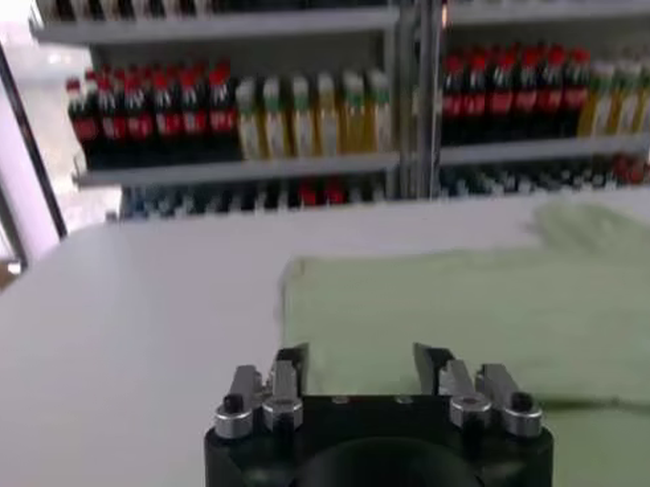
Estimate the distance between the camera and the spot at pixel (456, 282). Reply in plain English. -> Looks like 49.4cm.
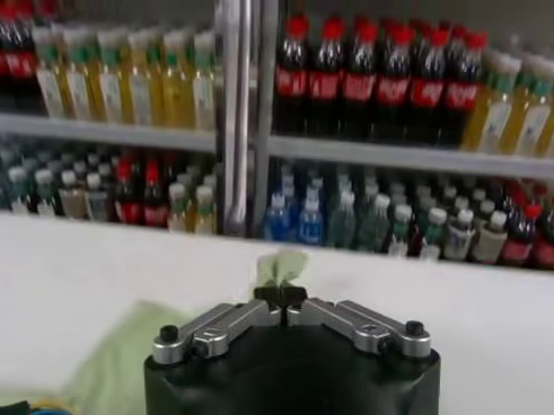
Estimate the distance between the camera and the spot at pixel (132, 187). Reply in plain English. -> Looks like 93.2cm.
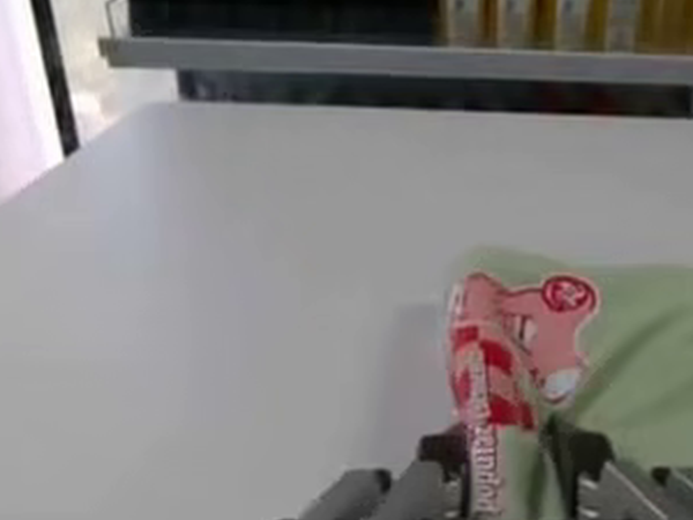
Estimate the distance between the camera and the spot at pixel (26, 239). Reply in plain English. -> Looks like 38.2cm.
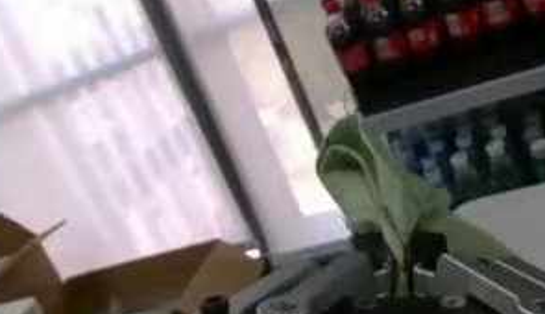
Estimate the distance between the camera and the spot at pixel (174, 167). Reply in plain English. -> Looks like 223.7cm.
